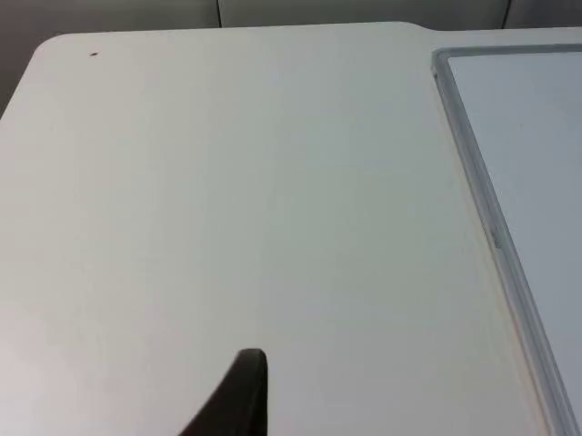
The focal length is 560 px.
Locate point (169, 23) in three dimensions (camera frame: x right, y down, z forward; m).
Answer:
(-0.172, -0.284, 0.776)

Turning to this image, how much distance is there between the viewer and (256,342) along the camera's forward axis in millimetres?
427

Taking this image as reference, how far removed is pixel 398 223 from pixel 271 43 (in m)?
0.326

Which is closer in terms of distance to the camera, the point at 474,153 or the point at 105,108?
the point at 474,153

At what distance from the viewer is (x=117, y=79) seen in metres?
0.656

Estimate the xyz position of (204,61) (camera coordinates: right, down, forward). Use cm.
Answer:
(-10.9, -20.2, 67.8)

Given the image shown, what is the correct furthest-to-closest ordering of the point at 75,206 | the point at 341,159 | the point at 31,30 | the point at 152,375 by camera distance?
the point at 31,30 → the point at 341,159 → the point at 75,206 → the point at 152,375

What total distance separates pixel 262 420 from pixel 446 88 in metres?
0.595

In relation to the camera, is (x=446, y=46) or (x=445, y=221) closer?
(x=445, y=221)

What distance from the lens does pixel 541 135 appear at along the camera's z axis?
0.570 m

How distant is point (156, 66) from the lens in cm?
67.1

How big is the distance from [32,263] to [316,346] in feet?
0.835

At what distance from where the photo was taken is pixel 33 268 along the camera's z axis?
478mm

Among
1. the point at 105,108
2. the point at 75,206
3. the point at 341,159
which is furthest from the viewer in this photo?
the point at 105,108

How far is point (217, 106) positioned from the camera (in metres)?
0.619

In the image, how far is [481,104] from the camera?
23.89 inches

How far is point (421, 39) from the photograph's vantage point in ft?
2.290

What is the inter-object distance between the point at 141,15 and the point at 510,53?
484mm

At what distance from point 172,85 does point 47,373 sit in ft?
1.181

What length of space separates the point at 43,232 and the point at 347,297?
0.279 meters

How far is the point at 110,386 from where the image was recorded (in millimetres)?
406

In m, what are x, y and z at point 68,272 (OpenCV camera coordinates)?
(-0.190, 0.038, 0.474)

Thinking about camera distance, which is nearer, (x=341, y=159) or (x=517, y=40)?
(x=341, y=159)
